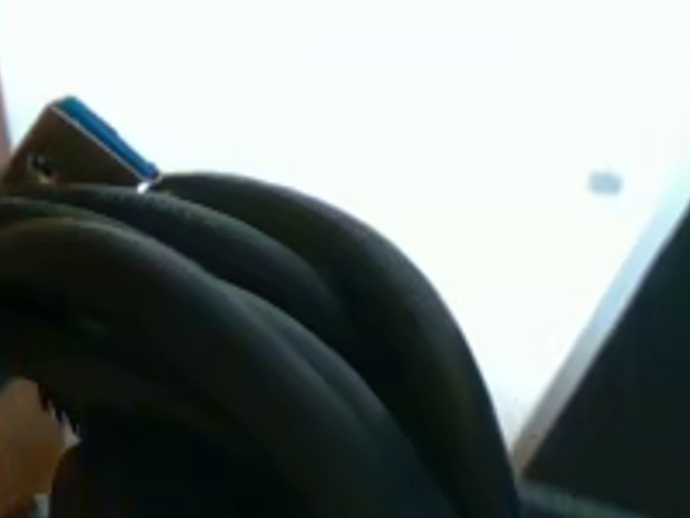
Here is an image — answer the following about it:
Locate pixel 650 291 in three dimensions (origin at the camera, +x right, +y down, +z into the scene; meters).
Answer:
(0.196, 0.021, 0.698)

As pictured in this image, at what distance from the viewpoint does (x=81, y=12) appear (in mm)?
597

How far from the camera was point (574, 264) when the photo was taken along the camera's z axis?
0.64 meters

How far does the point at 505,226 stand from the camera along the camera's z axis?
2.071ft

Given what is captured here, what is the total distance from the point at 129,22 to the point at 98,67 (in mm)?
46

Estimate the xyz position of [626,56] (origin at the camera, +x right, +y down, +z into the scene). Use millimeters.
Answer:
(130, -93, 507)

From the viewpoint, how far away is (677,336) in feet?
2.39

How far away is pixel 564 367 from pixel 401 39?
0.30 meters

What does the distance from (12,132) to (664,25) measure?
1.314 ft

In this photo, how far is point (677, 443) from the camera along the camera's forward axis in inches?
33.20

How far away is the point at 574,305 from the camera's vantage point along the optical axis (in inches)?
26.54

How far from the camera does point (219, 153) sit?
658 millimetres

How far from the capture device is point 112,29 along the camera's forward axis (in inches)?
23.61

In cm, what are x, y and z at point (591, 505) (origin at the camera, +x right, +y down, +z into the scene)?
(22.0, 22.0, 97.3)

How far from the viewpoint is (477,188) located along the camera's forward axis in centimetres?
61.1
